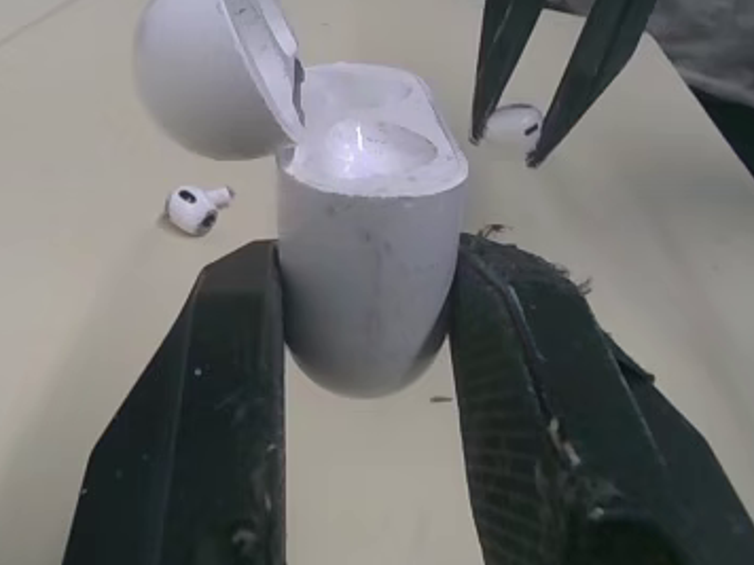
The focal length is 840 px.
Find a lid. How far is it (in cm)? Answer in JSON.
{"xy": [217, 47], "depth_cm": 8.5}
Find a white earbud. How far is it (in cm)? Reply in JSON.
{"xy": [193, 206], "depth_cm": 28.3}
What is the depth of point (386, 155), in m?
0.087
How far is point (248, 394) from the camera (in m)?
0.068
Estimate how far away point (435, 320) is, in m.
0.089
